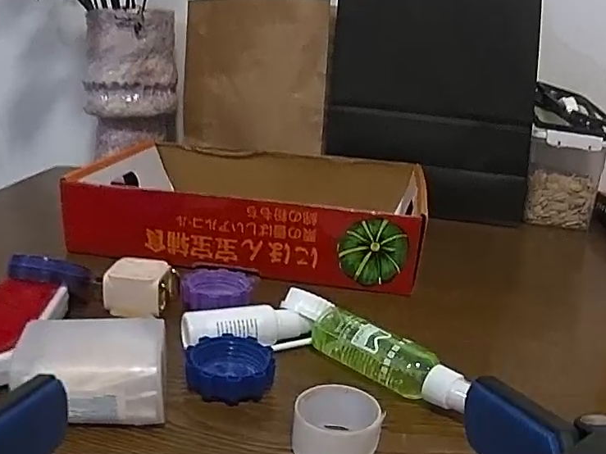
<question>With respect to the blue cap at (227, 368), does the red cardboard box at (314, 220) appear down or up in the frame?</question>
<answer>Up.</answer>
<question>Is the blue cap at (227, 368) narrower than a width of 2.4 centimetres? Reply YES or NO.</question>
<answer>NO.</answer>
